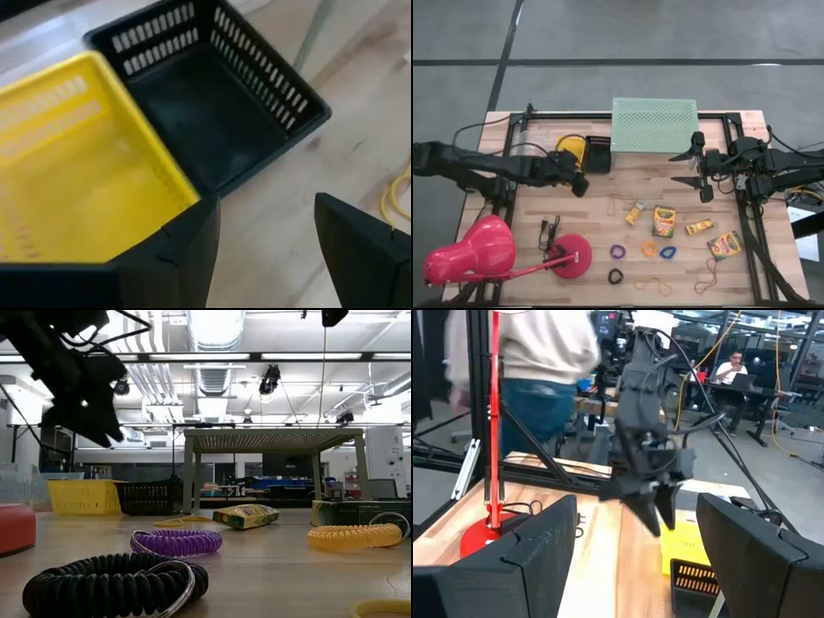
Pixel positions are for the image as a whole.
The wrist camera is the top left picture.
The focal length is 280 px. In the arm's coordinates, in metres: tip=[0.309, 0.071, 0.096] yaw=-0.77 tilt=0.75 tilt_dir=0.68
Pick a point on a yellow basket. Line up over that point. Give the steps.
Yellow basket: at (42, 170)
Spot straight below the gripper: (241, 235)
Gap right in the image ≈ -0.149 m
Gap up in the image ≈ 0.043 m
Image right, in the arm's axes = (cos(yaw), sin(yaw)) = (cos(-0.77), sin(-0.77)) = (0.718, -0.696)
Image up, in the arm's axes = (-sin(yaw), cos(yaw)) = (0.696, 0.718)
Move = gap right · image right + gap up · image up = -0.149 · (0.718, -0.696) + 0.043 · (0.696, 0.718) = (-0.077, 0.135) m
Target = tip + move = (0.309, 0.071) + (-0.077, 0.135) = (0.232, 0.206) m
Distance to move = √((-0.077)² + 0.135²) = 0.155 m
Already lined up (within 0.02 m)? 0.155 ≥ 0.02, so no
